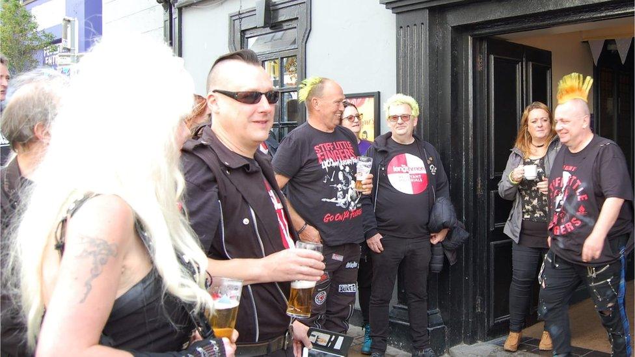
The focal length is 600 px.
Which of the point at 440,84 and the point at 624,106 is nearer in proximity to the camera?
the point at 440,84

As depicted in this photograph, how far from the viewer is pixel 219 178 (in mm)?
2148

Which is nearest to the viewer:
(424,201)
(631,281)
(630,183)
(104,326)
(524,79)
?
(104,326)

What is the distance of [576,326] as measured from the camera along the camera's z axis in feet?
18.8

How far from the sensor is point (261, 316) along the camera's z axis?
2180mm

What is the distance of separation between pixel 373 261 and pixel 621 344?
73.6 inches

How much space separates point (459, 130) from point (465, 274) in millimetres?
1213

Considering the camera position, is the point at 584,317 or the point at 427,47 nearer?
the point at 427,47

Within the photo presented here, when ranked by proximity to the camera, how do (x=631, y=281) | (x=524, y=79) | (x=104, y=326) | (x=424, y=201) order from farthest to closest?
(x=631, y=281) > (x=524, y=79) > (x=424, y=201) > (x=104, y=326)

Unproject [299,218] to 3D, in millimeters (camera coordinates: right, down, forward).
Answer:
(-118, 262, 3959)

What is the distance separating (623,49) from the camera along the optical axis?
6.76 metres

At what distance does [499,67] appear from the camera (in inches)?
207

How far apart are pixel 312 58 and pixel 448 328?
291 cm

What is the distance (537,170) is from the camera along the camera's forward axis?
4.81 m

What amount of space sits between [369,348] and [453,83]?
7.68ft

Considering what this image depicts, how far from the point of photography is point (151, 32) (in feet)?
27.1

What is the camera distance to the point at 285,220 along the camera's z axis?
7.97ft

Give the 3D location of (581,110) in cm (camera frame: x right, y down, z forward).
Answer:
(183, -48, 417)

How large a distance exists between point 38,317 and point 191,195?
80 cm

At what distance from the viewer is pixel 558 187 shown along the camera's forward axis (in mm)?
4238

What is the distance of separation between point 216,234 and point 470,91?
3453 mm

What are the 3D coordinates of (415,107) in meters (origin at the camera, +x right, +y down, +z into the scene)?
(0.78, -0.57, 4.79)

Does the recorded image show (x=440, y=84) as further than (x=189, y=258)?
Yes
